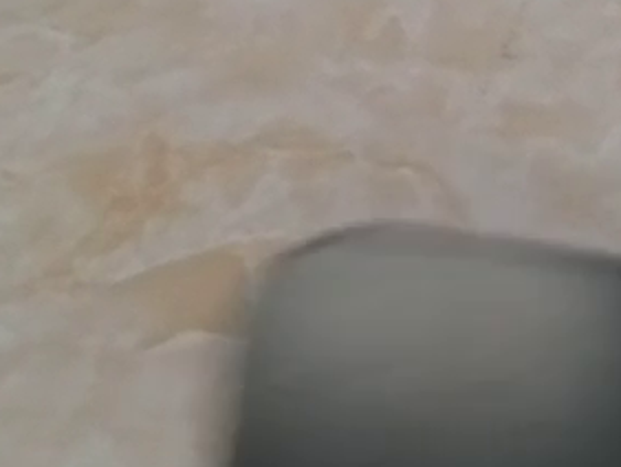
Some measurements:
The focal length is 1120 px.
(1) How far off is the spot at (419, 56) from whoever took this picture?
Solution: Looks like 31.9 cm.
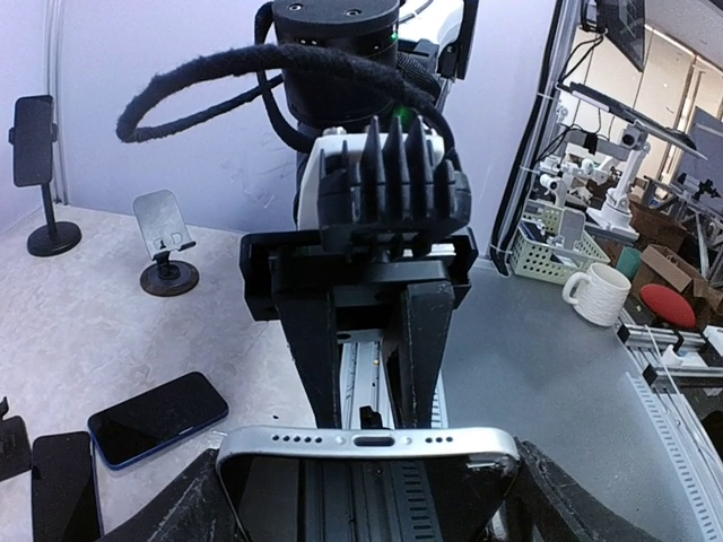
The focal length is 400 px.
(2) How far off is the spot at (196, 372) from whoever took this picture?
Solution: Looks like 41.6 cm.
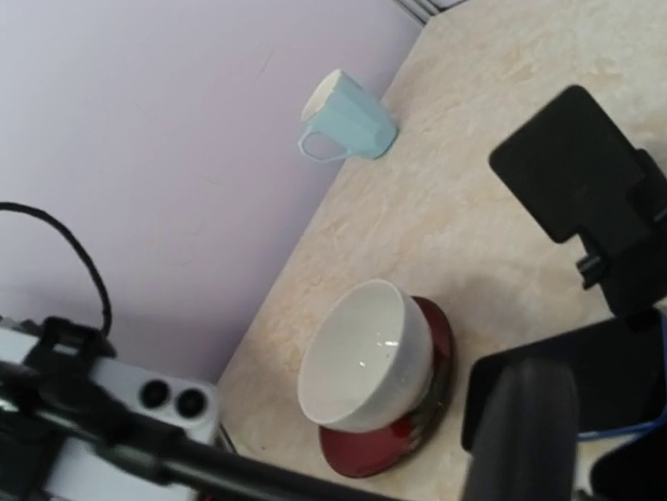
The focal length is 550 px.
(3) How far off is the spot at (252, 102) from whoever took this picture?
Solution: Looks like 81.2 cm.
